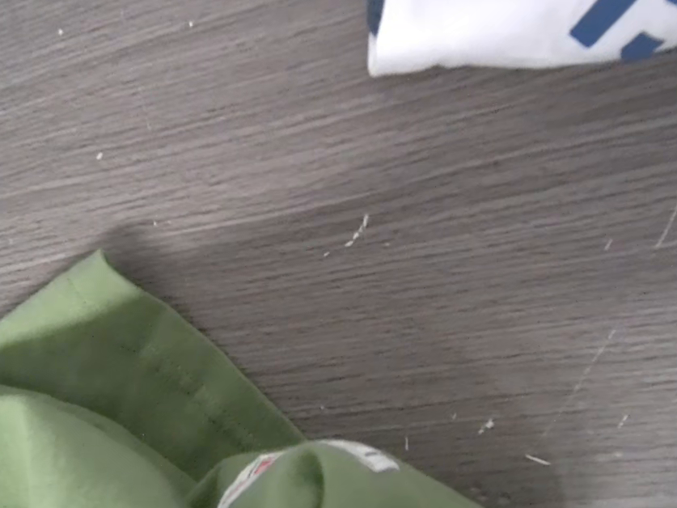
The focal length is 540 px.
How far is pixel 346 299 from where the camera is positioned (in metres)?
0.182

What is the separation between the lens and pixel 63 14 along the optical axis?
0.208m

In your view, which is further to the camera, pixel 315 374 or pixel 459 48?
pixel 315 374

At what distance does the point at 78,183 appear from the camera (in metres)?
0.203

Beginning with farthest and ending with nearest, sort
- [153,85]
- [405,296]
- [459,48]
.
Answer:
[153,85], [405,296], [459,48]

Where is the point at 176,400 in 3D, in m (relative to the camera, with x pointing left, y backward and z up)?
(0.059, -0.186, -0.050)

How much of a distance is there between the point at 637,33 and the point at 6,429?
0.220m

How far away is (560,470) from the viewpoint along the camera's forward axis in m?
0.167

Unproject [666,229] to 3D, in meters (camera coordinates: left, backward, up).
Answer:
(-0.093, -0.167, 0.005)

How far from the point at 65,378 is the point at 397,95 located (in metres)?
0.149

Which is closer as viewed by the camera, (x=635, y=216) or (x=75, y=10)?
(x=635, y=216)

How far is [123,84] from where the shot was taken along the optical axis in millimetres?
202

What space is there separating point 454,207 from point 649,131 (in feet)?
0.184

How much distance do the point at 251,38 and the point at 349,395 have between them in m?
0.118

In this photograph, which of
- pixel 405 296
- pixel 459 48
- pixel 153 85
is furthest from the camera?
pixel 153 85

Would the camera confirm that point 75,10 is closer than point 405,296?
No

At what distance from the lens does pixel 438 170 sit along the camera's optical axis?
17.9 centimetres

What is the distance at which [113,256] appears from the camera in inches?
7.80

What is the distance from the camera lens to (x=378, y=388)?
178 millimetres

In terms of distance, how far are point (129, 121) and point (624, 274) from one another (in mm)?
171

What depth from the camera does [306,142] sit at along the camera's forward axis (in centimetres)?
18.7

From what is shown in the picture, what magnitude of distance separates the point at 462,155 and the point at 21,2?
0.174 meters

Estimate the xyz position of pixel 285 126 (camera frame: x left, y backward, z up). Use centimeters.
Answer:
(1.9, -18.9, 3.9)
